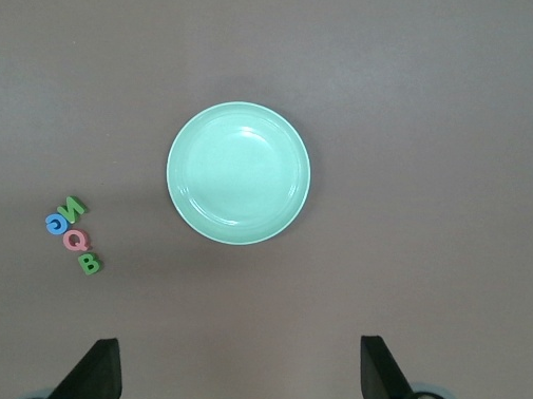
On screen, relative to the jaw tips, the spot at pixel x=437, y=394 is lower.
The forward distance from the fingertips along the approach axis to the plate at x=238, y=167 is 43.0 cm.
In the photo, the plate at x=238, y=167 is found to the left of the gripper.
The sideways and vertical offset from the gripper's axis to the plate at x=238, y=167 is 2.7 cm to the left and 5.1 cm up.
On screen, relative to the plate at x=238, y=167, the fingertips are lower.
